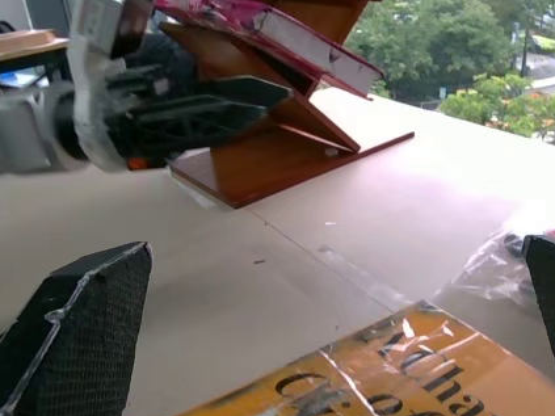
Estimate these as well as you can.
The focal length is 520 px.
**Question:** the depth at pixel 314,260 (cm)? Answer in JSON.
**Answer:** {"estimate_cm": 42.5}

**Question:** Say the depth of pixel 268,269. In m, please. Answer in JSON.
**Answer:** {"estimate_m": 0.419}

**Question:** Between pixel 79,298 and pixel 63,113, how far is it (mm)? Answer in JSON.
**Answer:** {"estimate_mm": 304}

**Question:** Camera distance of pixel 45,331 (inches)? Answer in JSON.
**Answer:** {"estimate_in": 2.6}

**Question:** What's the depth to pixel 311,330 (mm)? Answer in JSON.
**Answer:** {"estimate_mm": 340}

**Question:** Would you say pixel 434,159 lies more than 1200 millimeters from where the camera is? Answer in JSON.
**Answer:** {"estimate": false}

